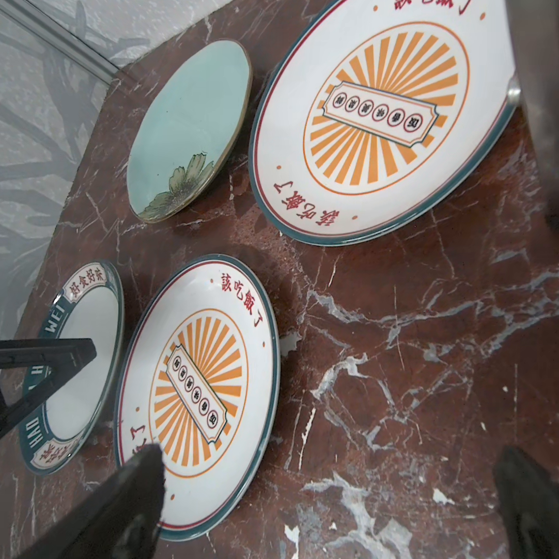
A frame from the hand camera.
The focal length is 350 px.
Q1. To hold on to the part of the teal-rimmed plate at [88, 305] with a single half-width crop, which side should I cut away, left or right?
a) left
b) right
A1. b

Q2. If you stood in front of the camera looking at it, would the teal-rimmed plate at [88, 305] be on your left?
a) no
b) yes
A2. a

